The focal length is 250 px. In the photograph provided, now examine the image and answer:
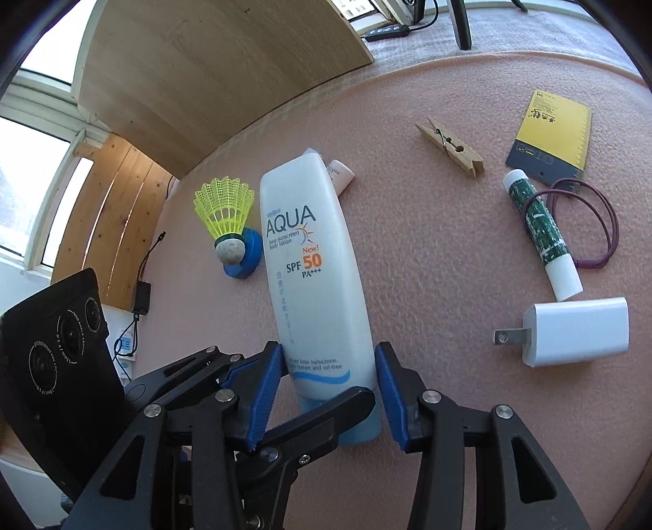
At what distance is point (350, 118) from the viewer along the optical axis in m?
0.200

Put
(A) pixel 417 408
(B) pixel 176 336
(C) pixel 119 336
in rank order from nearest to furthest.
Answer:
(A) pixel 417 408
(B) pixel 176 336
(C) pixel 119 336

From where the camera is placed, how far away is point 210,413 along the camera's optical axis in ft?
0.216

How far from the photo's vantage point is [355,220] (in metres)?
0.168

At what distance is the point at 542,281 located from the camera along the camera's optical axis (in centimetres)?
9.0

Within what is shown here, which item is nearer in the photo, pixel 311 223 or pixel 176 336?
pixel 311 223

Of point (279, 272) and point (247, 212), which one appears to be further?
point (247, 212)

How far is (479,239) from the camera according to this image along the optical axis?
4.55 inches

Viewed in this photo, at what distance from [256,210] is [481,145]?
0.711 feet

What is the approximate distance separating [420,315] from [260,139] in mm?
313

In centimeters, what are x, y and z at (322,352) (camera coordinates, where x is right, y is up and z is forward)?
(-0.2, -3.0, 10.6)

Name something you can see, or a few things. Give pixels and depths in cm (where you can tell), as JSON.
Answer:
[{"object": "purple hair tie", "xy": [603, 218]}, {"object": "green lip balm", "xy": [542, 232]}, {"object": "wooden clothespin", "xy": [450, 147], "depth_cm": 12.4}, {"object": "white charger", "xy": [575, 336]}, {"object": "yellow card", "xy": [552, 135]}]

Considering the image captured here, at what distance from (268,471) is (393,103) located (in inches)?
10.08

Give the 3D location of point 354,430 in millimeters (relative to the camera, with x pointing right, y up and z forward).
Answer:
(14, -73, 108)

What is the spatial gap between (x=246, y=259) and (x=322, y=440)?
0.171 m

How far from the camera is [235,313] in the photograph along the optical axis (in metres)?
0.228

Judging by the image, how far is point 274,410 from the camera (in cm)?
17.2

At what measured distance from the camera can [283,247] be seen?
0.365 ft
